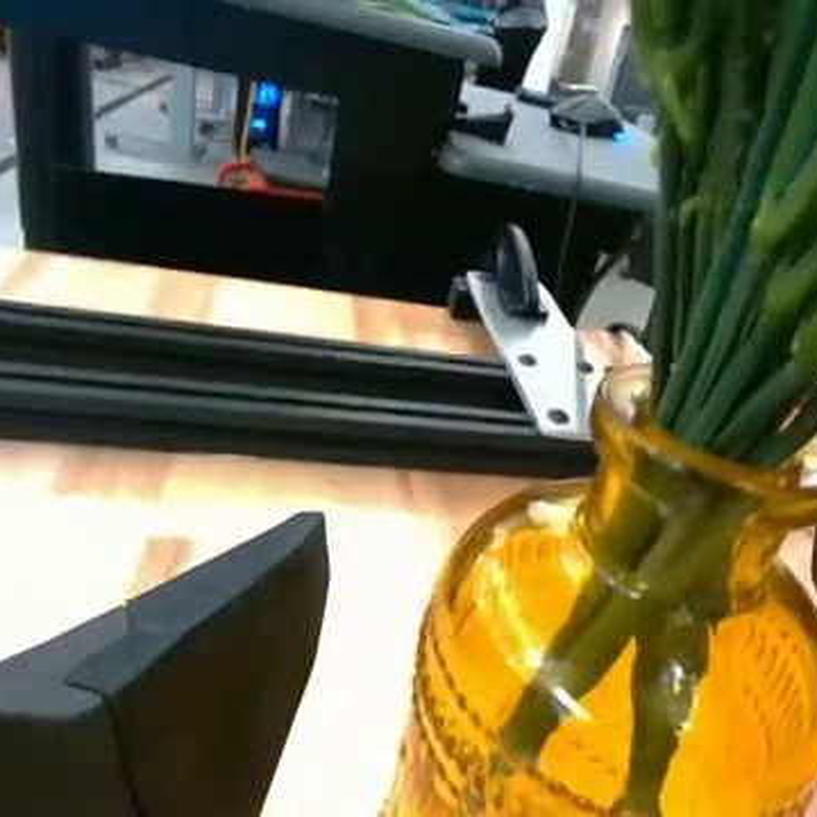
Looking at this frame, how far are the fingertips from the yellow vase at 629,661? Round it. 3 centimetres.
